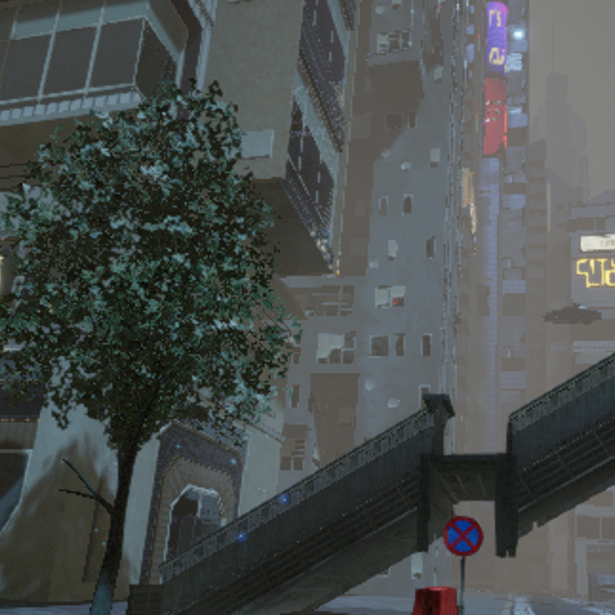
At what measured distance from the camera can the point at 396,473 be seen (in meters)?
10.7

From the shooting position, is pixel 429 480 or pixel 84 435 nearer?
pixel 429 480

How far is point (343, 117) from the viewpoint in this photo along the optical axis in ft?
86.4

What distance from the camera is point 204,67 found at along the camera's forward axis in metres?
21.5

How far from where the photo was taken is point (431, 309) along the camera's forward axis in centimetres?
3447

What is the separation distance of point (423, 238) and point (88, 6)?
21.2m

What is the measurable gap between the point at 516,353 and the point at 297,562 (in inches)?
2590

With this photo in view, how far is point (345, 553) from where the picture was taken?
10.5 meters

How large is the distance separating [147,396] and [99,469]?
7.85 meters

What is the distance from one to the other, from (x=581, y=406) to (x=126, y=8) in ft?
56.3

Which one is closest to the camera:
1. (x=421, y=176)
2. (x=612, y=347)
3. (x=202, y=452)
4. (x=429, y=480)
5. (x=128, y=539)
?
(x=429, y=480)

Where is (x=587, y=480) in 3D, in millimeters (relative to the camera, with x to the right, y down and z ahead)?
(5313, 3277, 10712)

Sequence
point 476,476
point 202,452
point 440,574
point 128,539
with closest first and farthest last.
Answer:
1. point 476,476
2. point 128,539
3. point 202,452
4. point 440,574

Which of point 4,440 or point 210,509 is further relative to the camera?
point 210,509

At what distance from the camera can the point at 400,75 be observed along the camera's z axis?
39290mm

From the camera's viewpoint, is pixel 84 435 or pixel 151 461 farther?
pixel 151 461

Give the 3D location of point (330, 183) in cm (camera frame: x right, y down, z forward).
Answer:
(101, -454, 2493)

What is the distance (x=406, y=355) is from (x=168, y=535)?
19.9 metres

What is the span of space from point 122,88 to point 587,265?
7245 cm

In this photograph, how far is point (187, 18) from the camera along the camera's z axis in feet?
69.9

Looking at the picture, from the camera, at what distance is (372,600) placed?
21026 millimetres

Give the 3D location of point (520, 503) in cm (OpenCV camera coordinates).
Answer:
(366, 336, 972)

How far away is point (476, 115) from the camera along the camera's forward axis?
8072 centimetres
